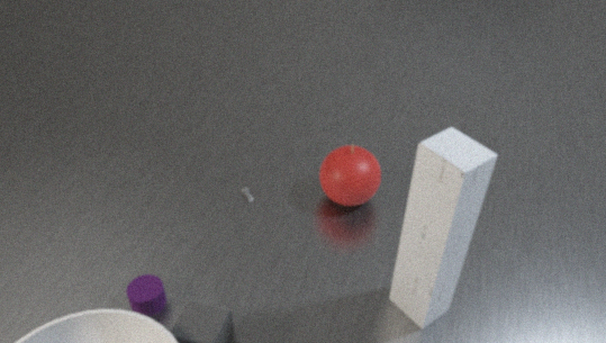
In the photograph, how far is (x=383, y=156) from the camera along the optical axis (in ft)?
2.308

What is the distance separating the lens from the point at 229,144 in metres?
0.721

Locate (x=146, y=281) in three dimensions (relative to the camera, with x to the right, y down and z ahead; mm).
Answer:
(-149, 106, 508)

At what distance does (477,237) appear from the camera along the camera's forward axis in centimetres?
58.8

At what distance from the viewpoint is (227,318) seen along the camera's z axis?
45.7 centimetres

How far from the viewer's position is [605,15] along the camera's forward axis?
1.086 metres

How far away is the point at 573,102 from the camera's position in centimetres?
81.7

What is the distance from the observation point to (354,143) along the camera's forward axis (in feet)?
2.383

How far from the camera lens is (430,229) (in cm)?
42.9

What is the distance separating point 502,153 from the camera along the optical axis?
712mm

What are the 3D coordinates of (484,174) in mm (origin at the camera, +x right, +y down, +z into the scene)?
(136, 3, 395)

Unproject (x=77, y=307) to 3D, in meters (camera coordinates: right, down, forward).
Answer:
(-0.216, 0.131, 0.511)
